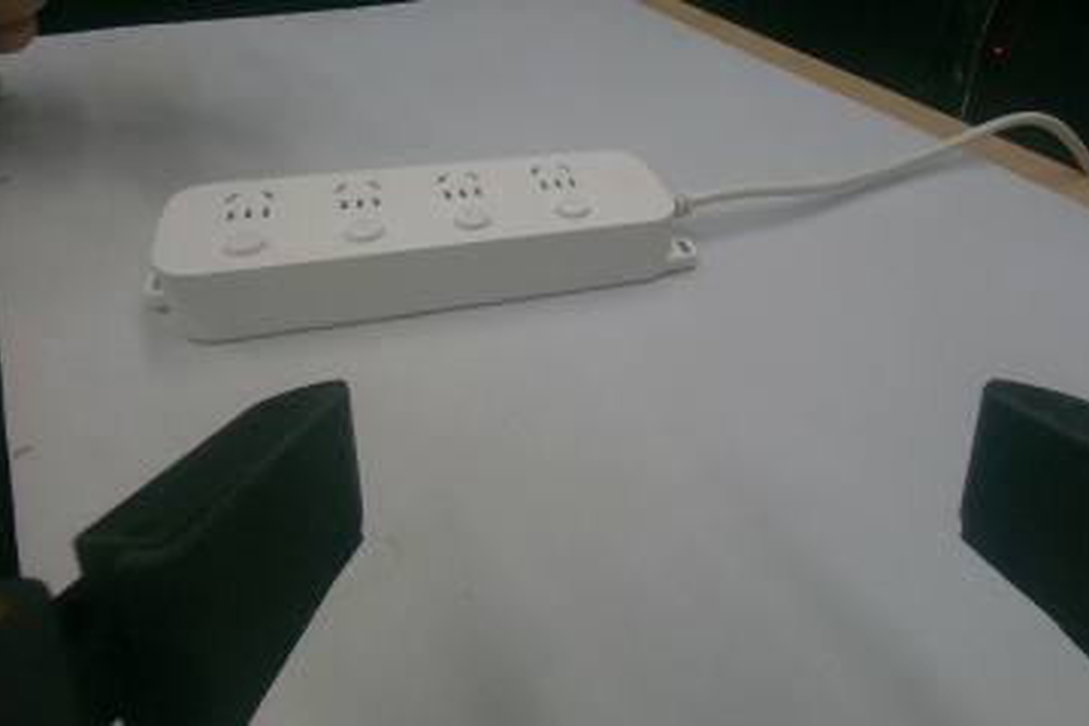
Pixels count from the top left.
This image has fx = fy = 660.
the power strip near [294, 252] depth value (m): 0.239
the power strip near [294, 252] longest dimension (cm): 20.0
